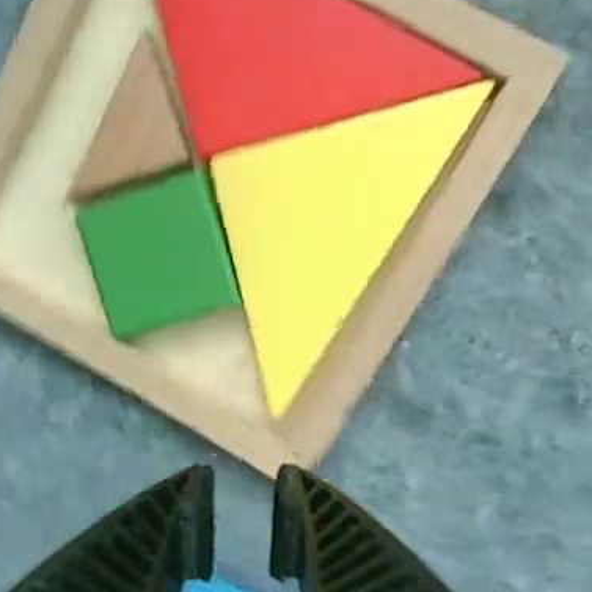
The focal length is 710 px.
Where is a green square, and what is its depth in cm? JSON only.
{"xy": [156, 252], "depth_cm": 17.4}
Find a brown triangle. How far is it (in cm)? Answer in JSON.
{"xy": [140, 134], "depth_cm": 17.3}
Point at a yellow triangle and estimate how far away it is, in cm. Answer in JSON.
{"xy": [336, 230], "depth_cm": 16.7}
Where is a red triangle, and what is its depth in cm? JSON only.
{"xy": [305, 57], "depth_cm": 16.3}
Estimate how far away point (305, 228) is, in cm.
16.9
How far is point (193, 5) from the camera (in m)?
0.17
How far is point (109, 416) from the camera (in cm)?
19.3
